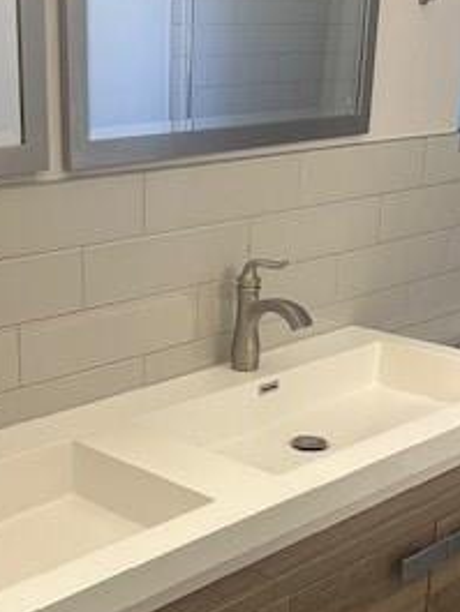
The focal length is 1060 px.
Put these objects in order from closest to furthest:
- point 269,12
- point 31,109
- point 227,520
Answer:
point 227,520 < point 31,109 < point 269,12

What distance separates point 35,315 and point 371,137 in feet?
2.93

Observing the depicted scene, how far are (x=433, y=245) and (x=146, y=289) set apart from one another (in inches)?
35.1

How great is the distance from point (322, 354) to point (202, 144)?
49cm

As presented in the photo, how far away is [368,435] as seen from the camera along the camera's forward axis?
1.90m

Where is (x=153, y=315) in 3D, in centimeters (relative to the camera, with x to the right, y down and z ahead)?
(-13, 2, 182)

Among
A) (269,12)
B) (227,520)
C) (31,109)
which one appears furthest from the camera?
(269,12)

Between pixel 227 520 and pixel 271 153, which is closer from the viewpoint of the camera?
pixel 227 520

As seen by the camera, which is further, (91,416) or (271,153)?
(271,153)

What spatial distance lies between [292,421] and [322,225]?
0.42 metres

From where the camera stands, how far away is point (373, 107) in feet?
7.24

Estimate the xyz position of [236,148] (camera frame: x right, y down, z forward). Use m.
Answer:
(0.01, -0.27, 1.90)

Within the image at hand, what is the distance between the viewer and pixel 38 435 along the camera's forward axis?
1.58 m

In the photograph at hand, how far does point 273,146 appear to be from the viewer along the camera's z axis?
1982 mm

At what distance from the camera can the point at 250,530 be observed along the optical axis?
1308 millimetres

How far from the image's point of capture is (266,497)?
135 centimetres

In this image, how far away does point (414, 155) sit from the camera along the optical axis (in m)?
2.35

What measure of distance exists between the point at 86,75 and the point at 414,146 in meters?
0.94

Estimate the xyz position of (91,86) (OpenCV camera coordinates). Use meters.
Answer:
(-0.21, -0.32, 1.63)

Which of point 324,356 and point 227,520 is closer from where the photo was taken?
point 227,520

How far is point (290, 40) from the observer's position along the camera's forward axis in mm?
2011

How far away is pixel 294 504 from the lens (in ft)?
4.49

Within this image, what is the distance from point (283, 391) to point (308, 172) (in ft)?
1.42
